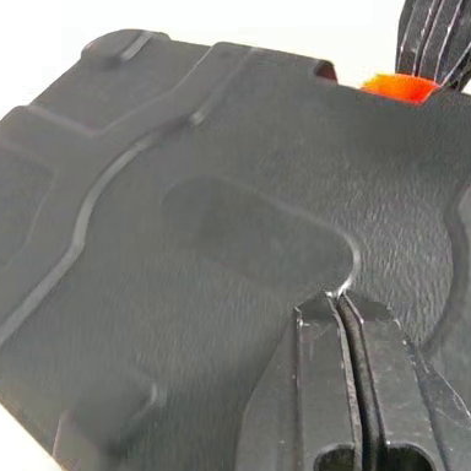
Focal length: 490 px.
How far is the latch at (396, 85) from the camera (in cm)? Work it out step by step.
Real span ≈ 1.8 cm
Opposite edges: (368, 80), (429, 92)
Span in the image = √((429 - 368)² + (92 - 80)²) = 62 px
Depth = focal length · real span / span in the image = 490 · 1.8 / 62 = 14.2 cm
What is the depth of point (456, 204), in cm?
13.2
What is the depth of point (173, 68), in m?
0.167
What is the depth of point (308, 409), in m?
0.064
